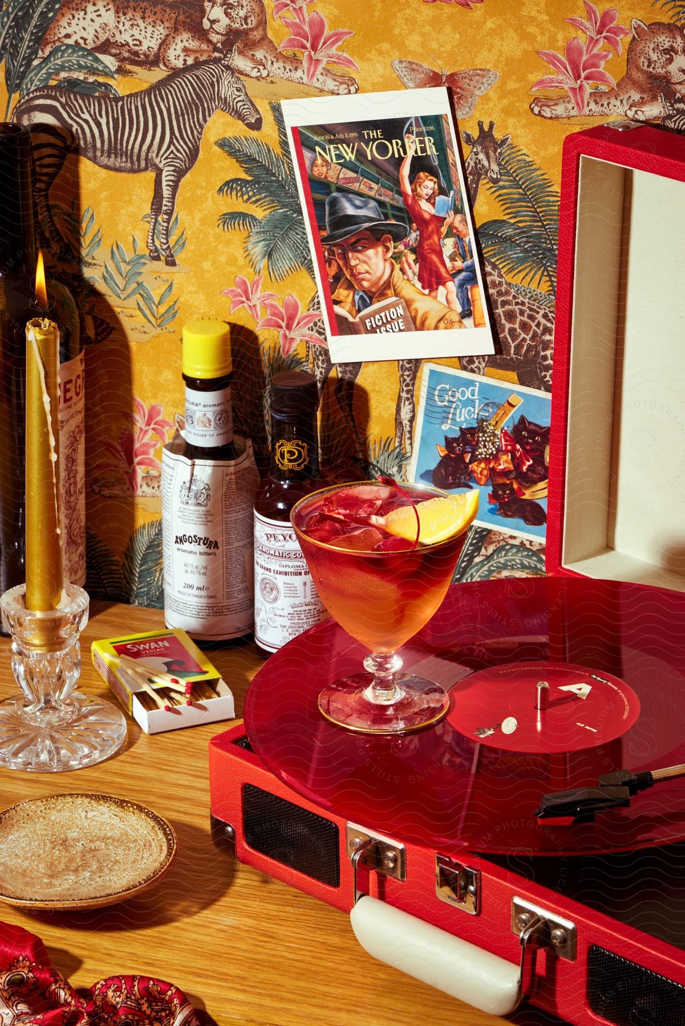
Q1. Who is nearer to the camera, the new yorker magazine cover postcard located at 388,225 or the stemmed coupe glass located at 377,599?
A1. the stemmed coupe glass

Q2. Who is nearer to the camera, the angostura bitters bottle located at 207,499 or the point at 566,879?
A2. the point at 566,879

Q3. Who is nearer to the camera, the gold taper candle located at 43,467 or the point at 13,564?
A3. the gold taper candle located at 43,467

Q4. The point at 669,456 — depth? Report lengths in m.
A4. ~1.069 m

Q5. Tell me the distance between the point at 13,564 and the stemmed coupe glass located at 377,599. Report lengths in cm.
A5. ~30.6 cm

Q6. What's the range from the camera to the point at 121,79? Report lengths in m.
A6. ~1.118 m

